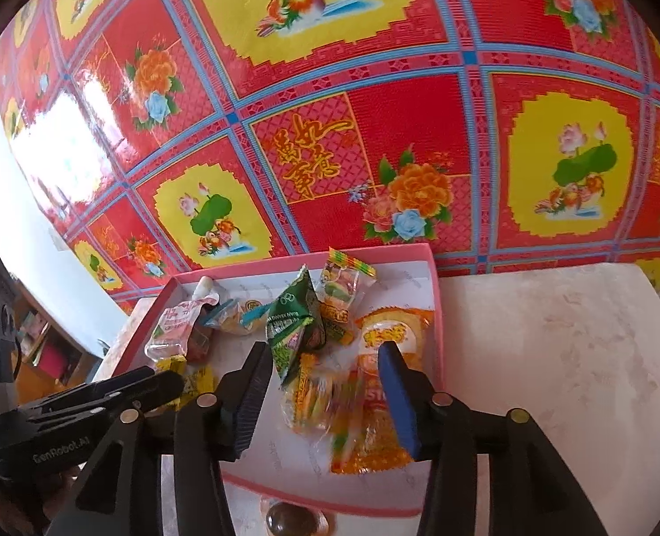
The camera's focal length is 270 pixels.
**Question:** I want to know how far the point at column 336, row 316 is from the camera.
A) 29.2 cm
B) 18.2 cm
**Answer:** B) 18.2 cm

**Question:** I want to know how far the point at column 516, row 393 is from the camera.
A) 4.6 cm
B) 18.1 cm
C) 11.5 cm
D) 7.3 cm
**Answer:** C) 11.5 cm

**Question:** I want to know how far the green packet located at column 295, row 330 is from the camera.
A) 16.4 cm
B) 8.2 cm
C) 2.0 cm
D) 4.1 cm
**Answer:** A) 16.4 cm

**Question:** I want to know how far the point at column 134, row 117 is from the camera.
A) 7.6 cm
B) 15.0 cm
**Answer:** B) 15.0 cm

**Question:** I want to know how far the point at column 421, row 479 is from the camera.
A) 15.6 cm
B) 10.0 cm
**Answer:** B) 10.0 cm

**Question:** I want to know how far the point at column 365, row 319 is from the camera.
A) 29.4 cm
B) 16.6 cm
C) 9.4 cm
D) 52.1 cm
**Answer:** B) 16.6 cm

